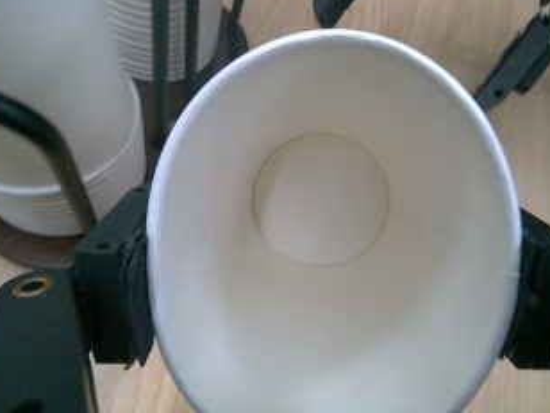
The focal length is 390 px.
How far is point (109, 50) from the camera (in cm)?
13.1
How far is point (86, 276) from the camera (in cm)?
6.7
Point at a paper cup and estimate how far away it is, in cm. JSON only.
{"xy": [327, 217], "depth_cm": 14.2}
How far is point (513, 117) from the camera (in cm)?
31.0
